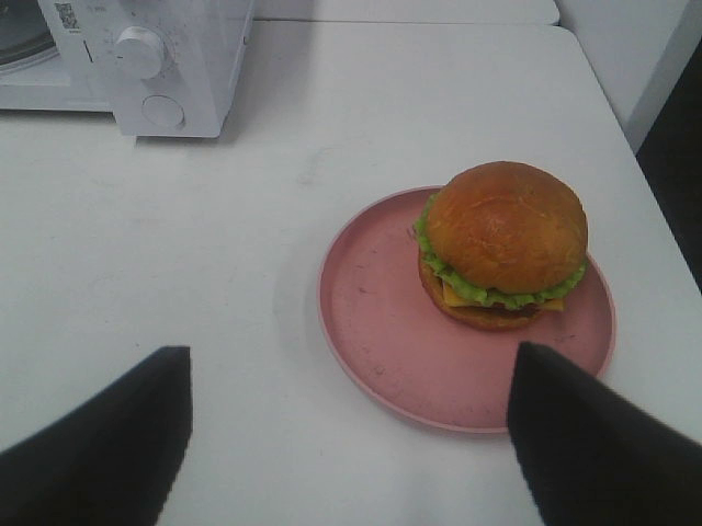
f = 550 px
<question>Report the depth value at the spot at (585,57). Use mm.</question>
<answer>660</answer>
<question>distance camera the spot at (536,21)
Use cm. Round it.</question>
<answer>71</answer>
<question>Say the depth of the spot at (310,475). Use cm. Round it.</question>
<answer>34</answer>
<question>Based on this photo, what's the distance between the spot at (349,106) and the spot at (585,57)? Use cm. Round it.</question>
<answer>30</answer>
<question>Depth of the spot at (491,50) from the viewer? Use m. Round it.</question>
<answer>0.67</answer>
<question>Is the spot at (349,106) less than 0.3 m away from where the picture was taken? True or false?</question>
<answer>false</answer>
